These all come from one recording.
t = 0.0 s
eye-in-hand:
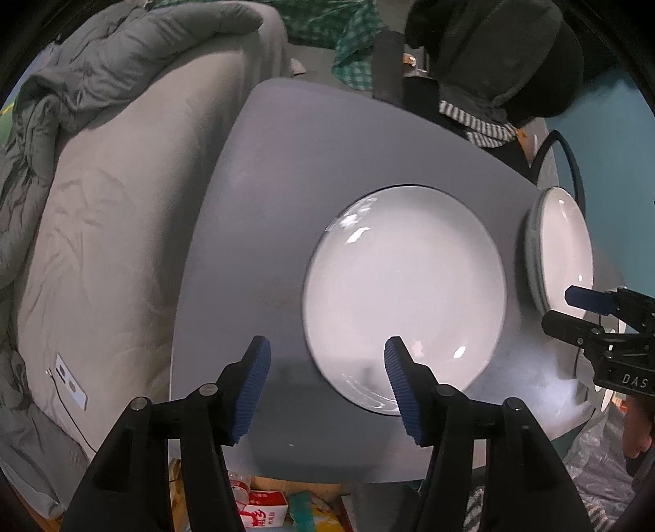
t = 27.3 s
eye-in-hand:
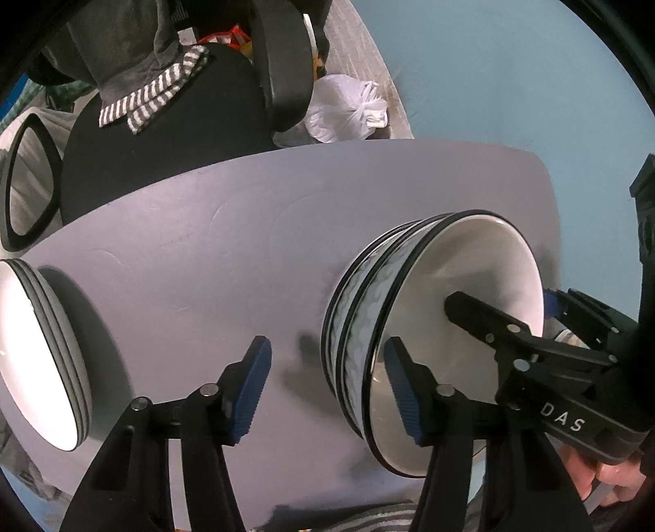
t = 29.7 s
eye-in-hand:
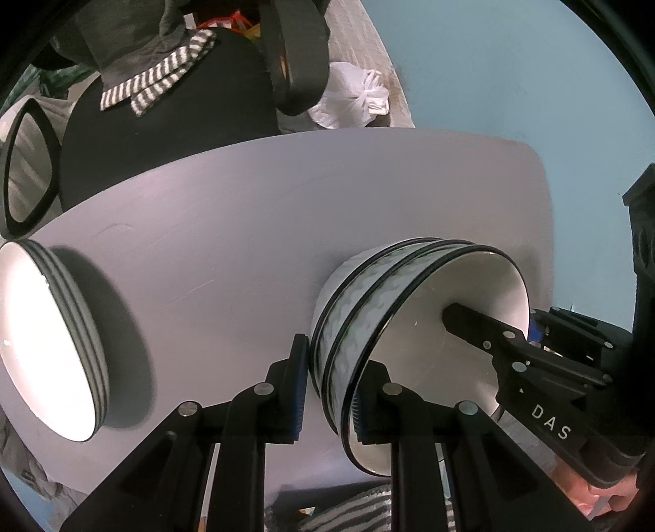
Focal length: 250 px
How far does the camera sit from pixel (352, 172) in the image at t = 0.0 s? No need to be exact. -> 8 in
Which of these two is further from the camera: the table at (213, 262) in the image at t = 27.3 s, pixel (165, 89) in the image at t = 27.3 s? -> Pixel (165, 89) in the image at t = 27.3 s
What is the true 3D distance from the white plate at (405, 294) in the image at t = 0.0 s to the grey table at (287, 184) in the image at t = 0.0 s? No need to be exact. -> 5 in
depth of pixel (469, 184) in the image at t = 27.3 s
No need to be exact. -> 7 in
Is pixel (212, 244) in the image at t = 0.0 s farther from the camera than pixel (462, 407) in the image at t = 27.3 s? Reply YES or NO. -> YES
